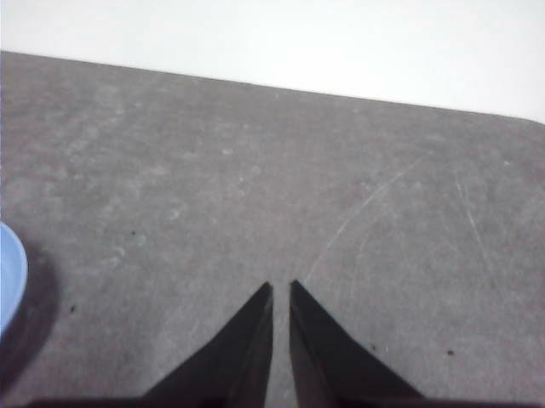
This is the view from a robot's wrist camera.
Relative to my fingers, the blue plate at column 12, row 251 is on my left.
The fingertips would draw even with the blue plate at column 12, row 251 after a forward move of 11.7 cm.
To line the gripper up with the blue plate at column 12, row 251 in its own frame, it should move 17.3 cm to the left and 4.7 cm down.
